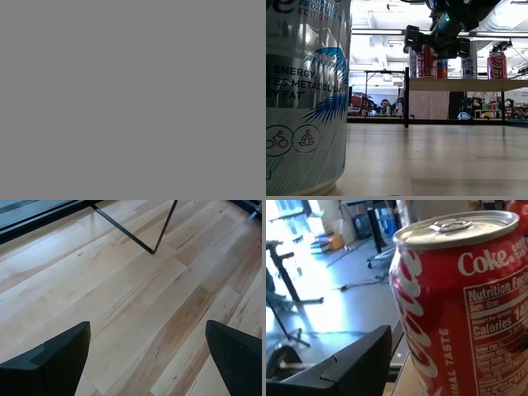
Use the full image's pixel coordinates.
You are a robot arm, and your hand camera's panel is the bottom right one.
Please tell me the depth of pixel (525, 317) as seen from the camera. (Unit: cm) 9.0 centimetres
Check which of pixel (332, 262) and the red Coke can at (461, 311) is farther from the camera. pixel (332, 262)
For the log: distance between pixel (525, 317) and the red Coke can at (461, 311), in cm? 3.0 centimetres
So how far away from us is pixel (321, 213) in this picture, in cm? 504.7 centimetres
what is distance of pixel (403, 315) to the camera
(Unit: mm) 101 millimetres
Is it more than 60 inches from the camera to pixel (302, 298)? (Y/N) Y
